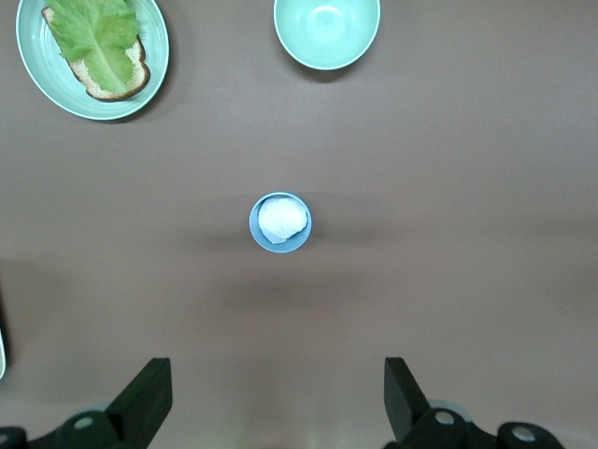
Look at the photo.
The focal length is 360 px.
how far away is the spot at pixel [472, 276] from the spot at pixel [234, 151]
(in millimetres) 432
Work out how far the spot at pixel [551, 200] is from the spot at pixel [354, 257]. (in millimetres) 324
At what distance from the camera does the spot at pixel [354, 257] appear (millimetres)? 583
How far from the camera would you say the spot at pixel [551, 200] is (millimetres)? 567
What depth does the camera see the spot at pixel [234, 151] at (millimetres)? 543
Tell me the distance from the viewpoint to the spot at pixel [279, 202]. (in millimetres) 497
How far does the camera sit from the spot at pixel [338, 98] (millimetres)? 529
